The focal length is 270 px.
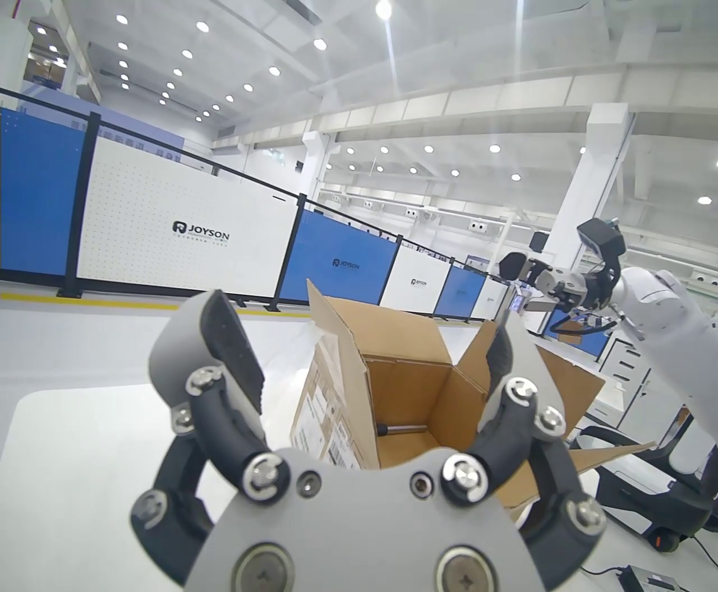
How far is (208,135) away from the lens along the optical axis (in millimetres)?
11221

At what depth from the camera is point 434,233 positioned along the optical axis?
9851mm

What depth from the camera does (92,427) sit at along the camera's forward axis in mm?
338

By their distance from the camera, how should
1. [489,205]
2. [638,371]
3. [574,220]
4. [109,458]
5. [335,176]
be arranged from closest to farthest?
[109,458], [638,371], [574,220], [489,205], [335,176]

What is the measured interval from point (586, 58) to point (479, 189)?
440.5cm

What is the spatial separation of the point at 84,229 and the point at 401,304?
10.998 feet

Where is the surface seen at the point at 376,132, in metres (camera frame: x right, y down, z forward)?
(0.363, -6.276, 10.119)

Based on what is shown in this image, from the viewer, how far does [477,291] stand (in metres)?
5.193

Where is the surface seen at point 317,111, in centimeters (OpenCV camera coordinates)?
(-195.5, -722.1, 1024.5)

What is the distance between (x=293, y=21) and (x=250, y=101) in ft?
15.168

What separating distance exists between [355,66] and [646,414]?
11201mm

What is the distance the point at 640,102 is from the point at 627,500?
806.0cm

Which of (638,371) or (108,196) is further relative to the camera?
(638,371)

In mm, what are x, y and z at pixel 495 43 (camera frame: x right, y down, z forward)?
(3286, -6530, 6442)

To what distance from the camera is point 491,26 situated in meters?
6.074

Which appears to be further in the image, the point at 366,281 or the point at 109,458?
the point at 366,281

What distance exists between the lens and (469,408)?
1.617 feet

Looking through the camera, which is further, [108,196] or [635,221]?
[635,221]

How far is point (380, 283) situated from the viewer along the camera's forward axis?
3.535m

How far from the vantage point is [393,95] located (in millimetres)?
9008

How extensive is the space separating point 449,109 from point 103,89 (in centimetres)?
1232.2

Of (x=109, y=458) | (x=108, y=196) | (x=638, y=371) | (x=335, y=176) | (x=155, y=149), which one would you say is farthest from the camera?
(x=335, y=176)

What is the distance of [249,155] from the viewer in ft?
36.013
